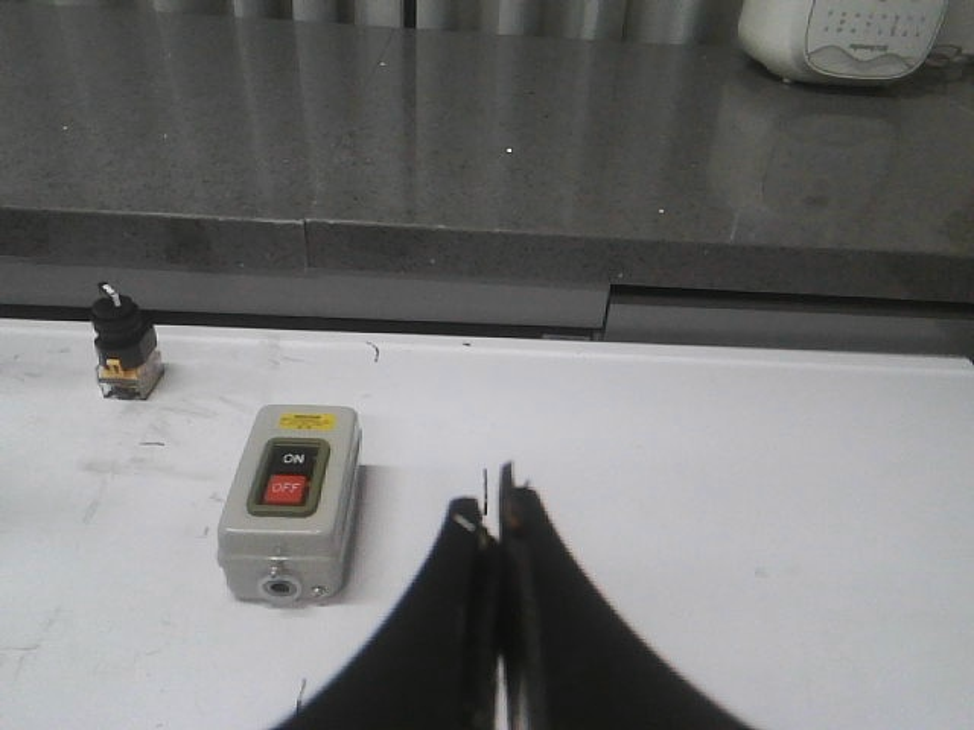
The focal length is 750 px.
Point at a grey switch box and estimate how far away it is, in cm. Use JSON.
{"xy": [289, 510], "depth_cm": 35.4}
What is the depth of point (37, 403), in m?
0.488
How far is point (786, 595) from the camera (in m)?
0.396
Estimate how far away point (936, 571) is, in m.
0.416
